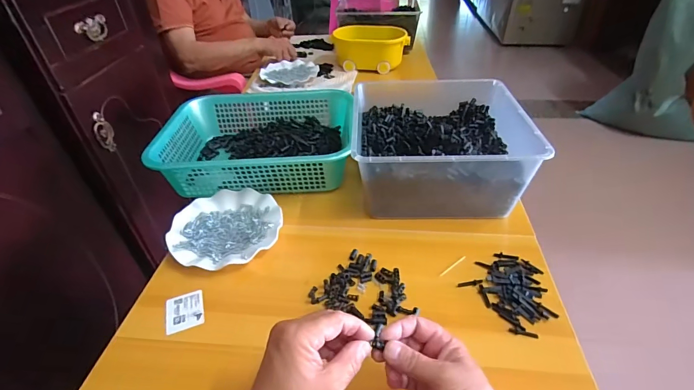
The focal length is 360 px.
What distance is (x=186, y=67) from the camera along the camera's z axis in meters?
1.195

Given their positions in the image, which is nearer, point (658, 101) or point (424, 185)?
point (424, 185)

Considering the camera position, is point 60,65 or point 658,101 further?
point 658,101

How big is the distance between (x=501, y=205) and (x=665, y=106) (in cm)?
154.5

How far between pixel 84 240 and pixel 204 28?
78.1cm

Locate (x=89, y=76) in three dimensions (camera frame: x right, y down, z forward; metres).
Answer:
(-0.532, -0.244, 0.746)

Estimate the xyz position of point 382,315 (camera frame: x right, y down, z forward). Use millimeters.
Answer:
(48, 161, 483)

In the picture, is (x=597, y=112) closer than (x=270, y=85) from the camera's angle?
No

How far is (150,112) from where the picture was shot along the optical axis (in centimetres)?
95.4

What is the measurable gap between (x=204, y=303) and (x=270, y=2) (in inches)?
98.86

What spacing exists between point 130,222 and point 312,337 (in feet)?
2.581

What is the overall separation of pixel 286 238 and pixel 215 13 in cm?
100.8

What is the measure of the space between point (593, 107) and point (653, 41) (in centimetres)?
36.5

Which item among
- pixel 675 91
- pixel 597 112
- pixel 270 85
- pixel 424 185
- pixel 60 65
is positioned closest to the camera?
pixel 424 185

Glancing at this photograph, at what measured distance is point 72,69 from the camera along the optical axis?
704 millimetres

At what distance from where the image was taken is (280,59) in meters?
1.200

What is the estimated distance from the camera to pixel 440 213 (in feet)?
2.017

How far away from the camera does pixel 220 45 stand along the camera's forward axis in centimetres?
120.0

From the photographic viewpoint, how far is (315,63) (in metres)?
1.186

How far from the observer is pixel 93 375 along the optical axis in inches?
17.24

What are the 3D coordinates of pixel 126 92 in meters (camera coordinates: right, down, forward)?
(-0.525, -0.245, 0.860)

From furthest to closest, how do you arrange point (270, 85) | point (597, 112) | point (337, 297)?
point (597, 112)
point (270, 85)
point (337, 297)

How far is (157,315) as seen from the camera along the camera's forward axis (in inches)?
19.57
